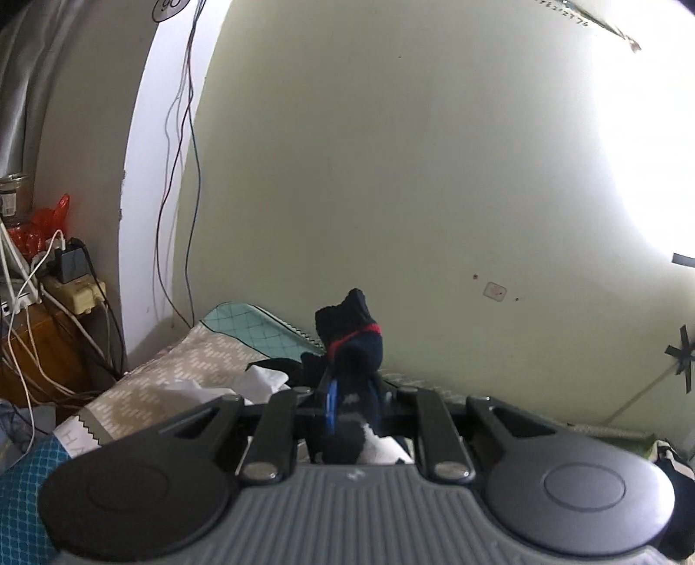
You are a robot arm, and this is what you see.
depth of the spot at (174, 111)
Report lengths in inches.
about 17.2 inches
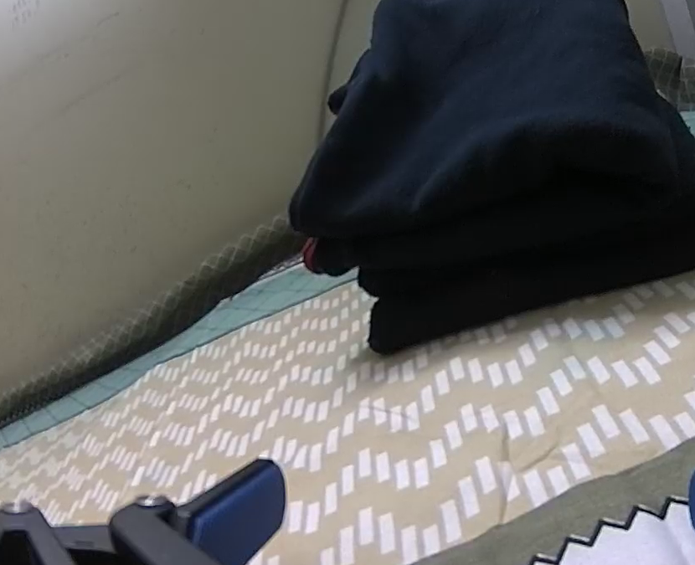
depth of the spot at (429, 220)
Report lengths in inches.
about 10.6 inches
